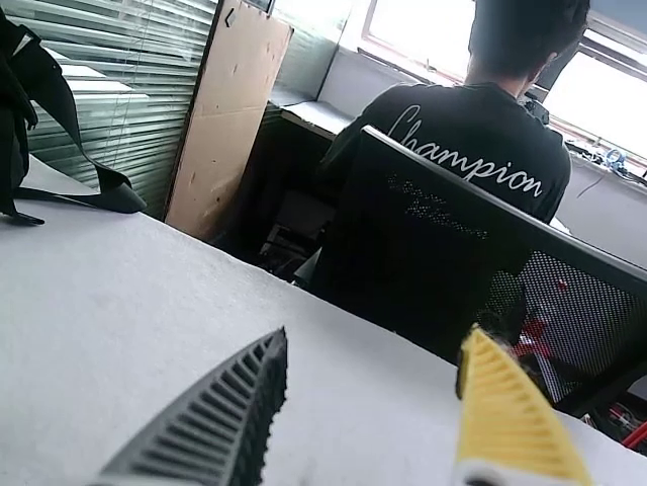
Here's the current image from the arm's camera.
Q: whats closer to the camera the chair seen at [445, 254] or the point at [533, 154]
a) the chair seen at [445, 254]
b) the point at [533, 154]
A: a) the chair seen at [445, 254]
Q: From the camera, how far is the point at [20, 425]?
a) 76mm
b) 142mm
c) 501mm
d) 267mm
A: d) 267mm
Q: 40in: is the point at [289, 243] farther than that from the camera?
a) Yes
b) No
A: a) Yes
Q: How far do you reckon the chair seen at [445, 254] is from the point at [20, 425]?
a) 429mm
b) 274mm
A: a) 429mm
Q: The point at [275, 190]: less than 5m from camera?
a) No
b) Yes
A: b) Yes
